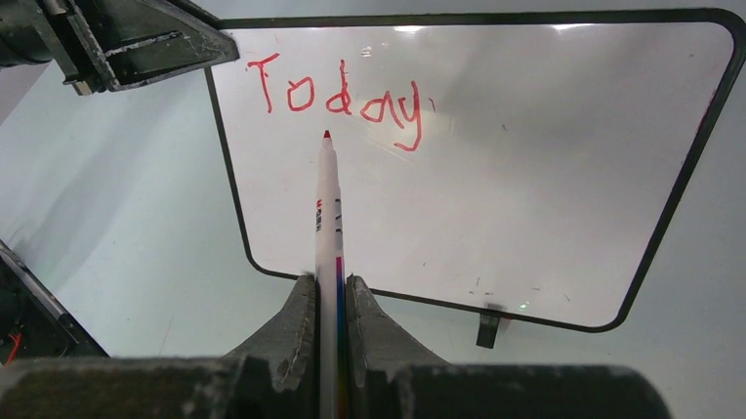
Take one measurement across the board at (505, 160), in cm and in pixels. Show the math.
True size ~ 28.8 cm
Edge pixels: (221, 130), (687, 180)
Size in pixels = sqrt((687 - 221)**2 + (180 - 130)**2) = 469 px
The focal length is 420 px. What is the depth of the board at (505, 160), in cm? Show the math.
Depth = focal length * true size / size in pixels = 420 * 28.8 / 469 = 25.8 cm
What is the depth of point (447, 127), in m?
0.249
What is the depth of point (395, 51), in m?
0.235
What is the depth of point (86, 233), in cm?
48.2
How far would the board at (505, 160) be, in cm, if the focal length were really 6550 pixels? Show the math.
Depth = focal length * true size / size in pixels = 6550 * 28.8 / 469 = 402.2 cm
